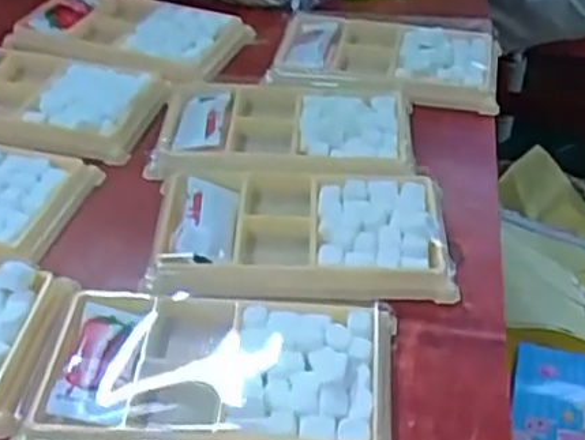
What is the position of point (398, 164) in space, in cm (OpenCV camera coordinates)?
(5.3, -2.8, 40.4)

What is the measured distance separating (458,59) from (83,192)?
231mm

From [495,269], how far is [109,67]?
257mm

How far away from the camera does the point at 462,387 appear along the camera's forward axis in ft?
1.032

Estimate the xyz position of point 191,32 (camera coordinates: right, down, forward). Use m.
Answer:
(-0.062, -0.116, 0.502)

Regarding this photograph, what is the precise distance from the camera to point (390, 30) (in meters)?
0.510

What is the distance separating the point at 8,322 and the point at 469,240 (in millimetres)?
207

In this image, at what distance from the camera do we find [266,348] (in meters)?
0.318

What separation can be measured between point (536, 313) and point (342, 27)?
1.202ft

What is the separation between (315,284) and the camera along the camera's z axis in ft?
1.149

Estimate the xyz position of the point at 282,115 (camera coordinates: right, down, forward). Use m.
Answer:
(-0.005, -0.059, 0.456)

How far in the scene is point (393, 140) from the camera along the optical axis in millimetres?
421

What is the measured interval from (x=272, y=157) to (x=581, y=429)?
1.255 ft

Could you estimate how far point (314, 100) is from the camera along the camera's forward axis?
455 mm

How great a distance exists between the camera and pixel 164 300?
339 millimetres

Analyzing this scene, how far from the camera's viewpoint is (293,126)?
43.8 centimetres

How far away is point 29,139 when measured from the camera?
424 millimetres

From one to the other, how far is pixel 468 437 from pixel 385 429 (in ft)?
0.114

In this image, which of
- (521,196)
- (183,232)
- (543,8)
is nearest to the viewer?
(183,232)

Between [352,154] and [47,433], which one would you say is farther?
[352,154]

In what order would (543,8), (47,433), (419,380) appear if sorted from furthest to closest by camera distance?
(543,8) → (419,380) → (47,433)

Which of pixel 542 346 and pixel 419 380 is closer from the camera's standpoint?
pixel 419 380
